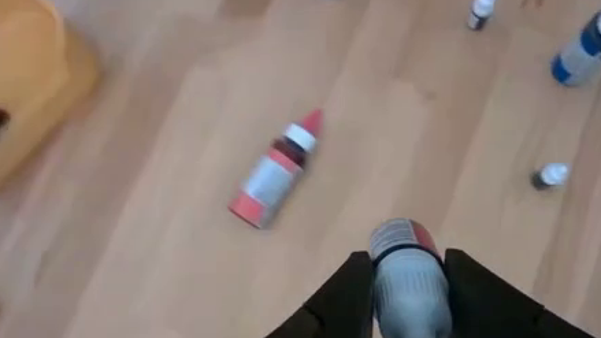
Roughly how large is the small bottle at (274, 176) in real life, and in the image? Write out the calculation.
Actual span ≈ 12.1 cm
Edge pixels: (245, 219), (320, 109)
Apparent span = sqrt((320 - 245)^2 + (219 - 109)^2) = 133 px
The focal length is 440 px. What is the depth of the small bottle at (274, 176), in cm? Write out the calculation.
Depth = focal length * actual span / apparent span = 440 * 12.1 / 133 = 40.0 cm
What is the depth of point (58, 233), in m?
0.409
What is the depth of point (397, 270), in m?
0.093
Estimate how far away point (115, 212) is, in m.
0.413
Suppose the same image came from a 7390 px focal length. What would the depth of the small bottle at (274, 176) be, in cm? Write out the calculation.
Depth = focal length * actual span / apparent span = 7390 * 12.1 / 133 = 672.3 cm
